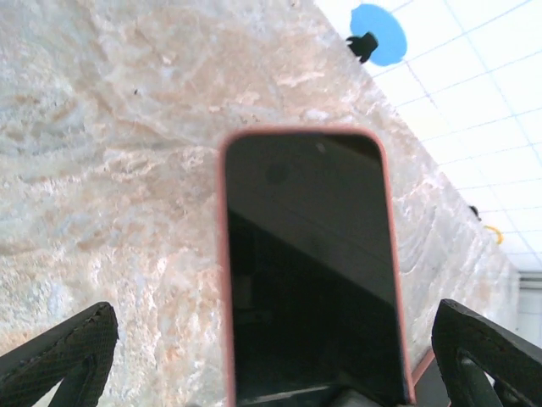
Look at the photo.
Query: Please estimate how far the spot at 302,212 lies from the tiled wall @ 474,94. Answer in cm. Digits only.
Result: 41.7
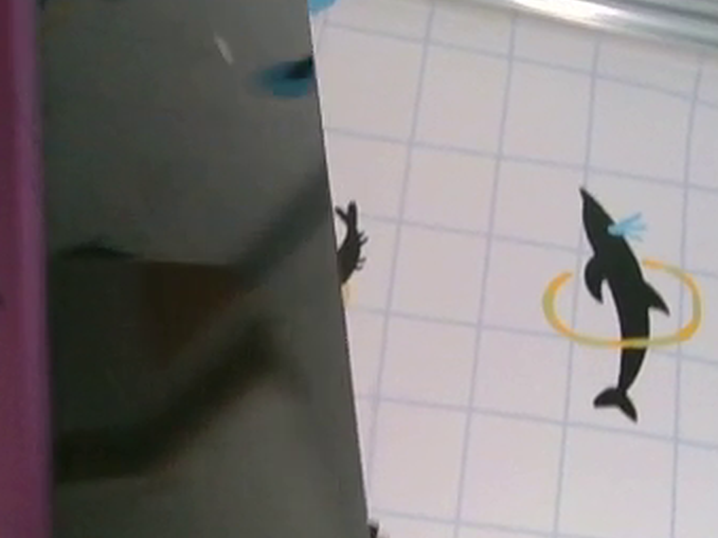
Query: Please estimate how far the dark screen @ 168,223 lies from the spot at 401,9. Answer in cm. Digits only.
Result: 67.3
